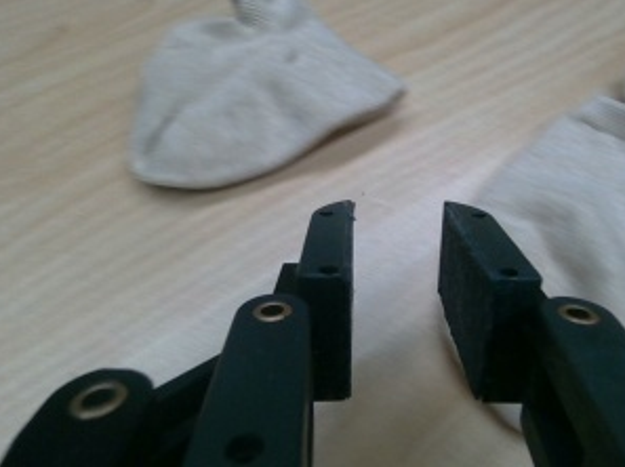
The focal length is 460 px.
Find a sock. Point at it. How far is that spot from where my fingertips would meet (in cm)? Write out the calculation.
Where the fingertips would meet: at (395, 241), depth ≈ 11.2 cm
Sock: at (259, 83), depth ≈ 16.6 cm
Forward = object depth - fingertip depth = 16.6 - 11.2 = 5.4 cm
Right of the fingertips ≈ -4.4 cm
Down from the fingertips ≈ -5.4 cm
Distance = sqrt(forward^2 + right^2 + down^2) = sqrt(5.4^2 + (-4.4)^2 + (-5.4)^2) = 8.8 cm
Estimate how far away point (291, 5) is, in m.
0.19
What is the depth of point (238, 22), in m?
0.18
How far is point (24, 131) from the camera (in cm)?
17.4
